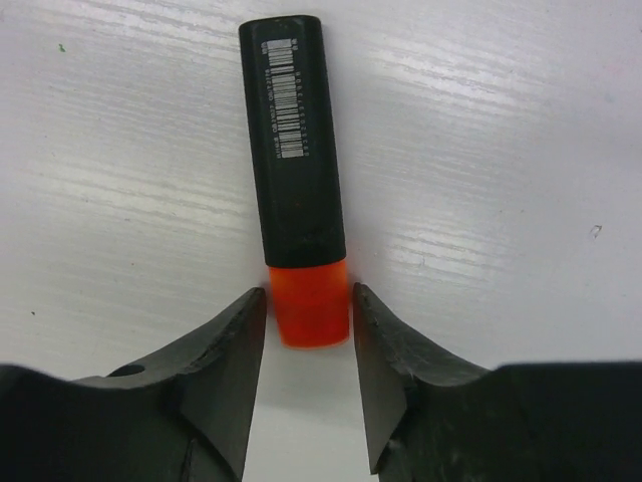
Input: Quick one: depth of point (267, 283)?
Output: 15.0 centimeters
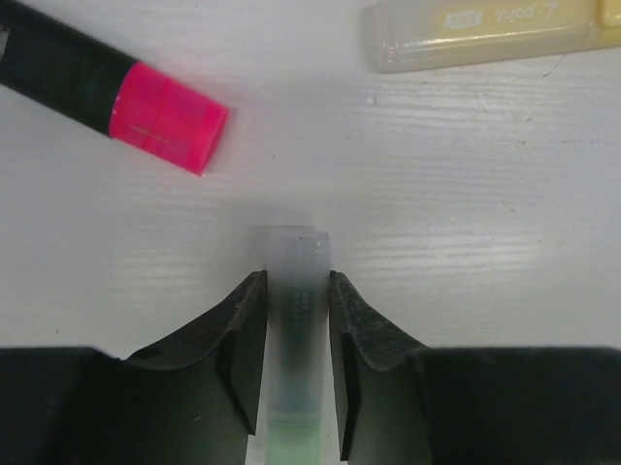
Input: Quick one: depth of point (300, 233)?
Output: 14.5 centimeters
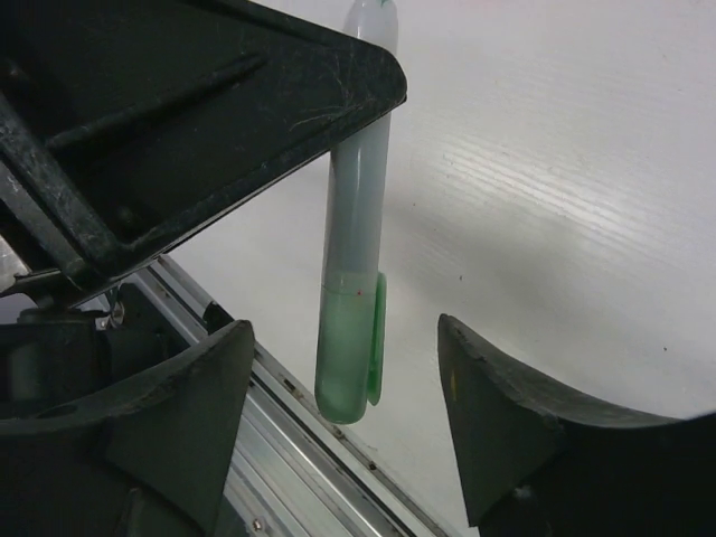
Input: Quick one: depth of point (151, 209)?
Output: 8.8 centimeters
